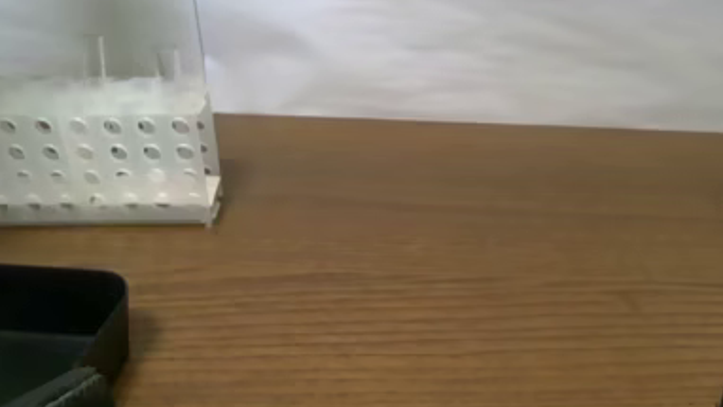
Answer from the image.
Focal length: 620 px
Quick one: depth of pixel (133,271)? approximately 420 mm
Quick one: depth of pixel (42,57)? approximately 636 mm
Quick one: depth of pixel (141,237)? approximately 455 mm
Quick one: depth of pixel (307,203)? approximately 494 mm
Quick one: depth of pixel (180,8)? approximately 599 mm
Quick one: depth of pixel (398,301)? approximately 391 mm
